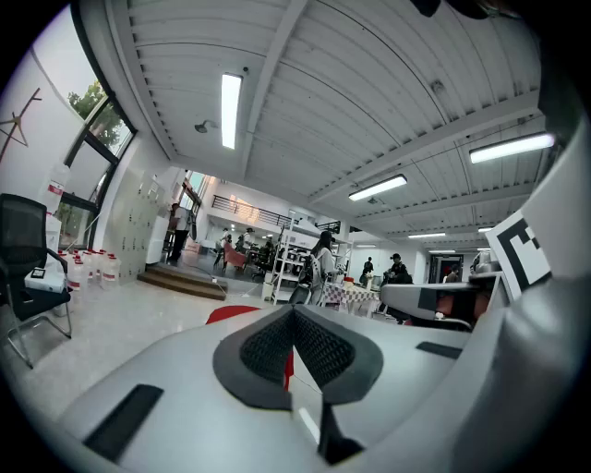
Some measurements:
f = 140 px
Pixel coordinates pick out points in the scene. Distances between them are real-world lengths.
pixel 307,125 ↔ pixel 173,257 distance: 13.8 feet
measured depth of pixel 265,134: 6.1 feet
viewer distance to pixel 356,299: 6.7 feet
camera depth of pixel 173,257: 10.0 feet
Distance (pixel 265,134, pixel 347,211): 10.5 feet
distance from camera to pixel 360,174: 7.0 feet
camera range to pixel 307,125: 5.1 feet
